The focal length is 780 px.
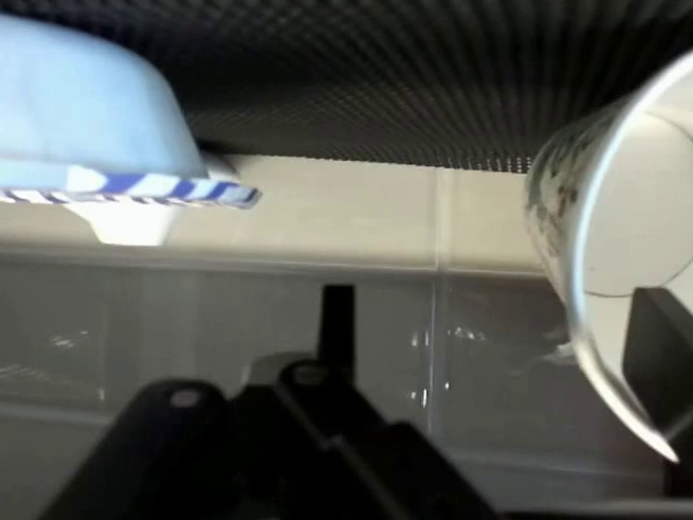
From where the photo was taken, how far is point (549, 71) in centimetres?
20.2

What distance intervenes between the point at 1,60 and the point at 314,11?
0.062m

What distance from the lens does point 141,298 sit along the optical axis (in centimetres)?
50.7

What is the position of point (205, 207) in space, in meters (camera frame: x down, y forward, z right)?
(-0.034, 0.492, -0.089)

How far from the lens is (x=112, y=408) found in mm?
516

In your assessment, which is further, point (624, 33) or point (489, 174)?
point (489, 174)

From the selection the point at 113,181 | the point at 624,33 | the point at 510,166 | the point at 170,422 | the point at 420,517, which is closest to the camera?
the point at 420,517

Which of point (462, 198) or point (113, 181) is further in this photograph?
point (462, 198)

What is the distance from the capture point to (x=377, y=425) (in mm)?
103

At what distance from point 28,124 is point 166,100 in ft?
0.137

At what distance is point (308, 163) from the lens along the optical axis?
0.474m

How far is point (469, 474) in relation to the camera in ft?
1.514

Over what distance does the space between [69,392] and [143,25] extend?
40.1 centimetres

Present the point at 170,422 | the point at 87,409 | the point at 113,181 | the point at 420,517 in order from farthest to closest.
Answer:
1. the point at 87,409
2. the point at 113,181
3. the point at 170,422
4. the point at 420,517

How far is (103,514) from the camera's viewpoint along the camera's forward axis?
3.60 inches

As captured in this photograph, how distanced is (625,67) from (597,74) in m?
0.011

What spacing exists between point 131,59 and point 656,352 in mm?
128

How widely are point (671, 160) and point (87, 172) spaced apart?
0.749ft

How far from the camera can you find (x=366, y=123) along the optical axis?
306 millimetres

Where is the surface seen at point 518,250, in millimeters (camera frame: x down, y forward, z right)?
(-6, 451, 100)

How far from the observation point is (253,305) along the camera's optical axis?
0.490 metres

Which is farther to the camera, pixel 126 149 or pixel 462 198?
pixel 462 198

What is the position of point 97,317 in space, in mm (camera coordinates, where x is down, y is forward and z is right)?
(38, 514, -165)
